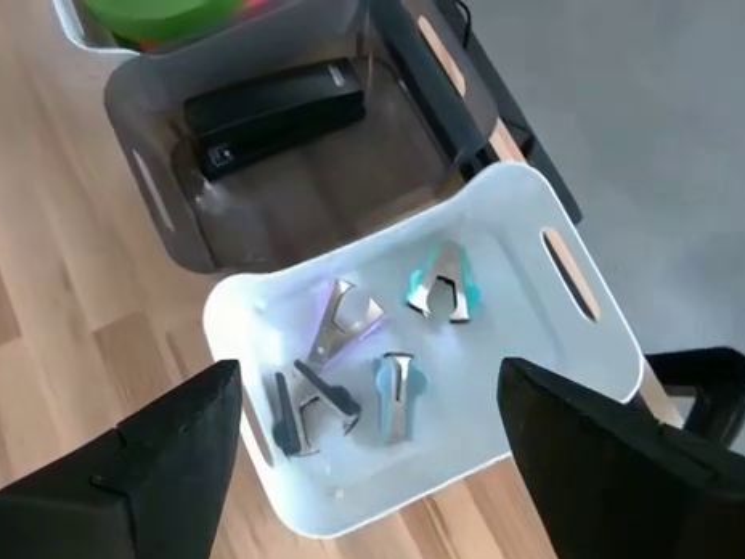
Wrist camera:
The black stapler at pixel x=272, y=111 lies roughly 10.1 inches from the fingertips.
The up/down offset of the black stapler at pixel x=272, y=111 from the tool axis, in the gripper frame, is 1.8 inches up.
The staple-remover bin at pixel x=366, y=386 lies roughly 8.6 inches from the fingertips.
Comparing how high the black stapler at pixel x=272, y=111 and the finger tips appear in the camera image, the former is higher.
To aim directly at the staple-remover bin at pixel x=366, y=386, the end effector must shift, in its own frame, down.
